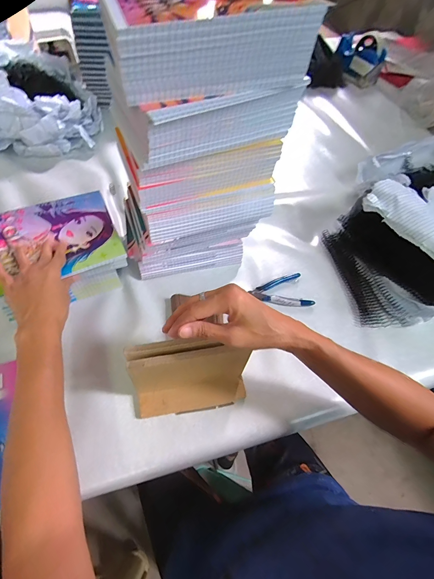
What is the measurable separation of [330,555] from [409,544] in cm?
6.1

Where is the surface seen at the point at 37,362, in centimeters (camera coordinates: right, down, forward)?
(-20.0, 8.3, 28.4)

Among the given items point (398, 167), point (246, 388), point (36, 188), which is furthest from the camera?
point (398, 167)

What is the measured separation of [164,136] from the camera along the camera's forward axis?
1.048 feet

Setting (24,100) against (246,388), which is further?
(24,100)

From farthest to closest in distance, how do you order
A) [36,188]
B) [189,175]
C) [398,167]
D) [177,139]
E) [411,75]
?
1. [411,75]
2. [398,167]
3. [36,188]
4. [189,175]
5. [177,139]

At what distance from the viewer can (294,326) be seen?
303 millimetres

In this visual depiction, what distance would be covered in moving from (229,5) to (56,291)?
1.160 feet

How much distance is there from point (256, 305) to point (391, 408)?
195 millimetres

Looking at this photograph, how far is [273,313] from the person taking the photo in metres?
0.299

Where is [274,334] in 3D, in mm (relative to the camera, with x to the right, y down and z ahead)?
(56, 49, 284)

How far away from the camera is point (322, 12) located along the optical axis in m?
0.301

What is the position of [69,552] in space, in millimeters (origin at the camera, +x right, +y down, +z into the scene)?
(-124, 223, 200)

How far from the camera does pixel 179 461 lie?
35.5 centimetres

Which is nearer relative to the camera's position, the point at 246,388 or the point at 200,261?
the point at 246,388

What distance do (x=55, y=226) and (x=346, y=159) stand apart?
712mm

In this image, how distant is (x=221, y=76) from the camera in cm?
31.3

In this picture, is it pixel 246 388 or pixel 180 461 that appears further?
pixel 246 388

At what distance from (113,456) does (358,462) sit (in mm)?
1187

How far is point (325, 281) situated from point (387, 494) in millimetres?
1076

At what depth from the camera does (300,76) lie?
347 millimetres

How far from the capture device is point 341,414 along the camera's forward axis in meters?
0.420

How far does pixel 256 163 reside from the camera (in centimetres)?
41.0
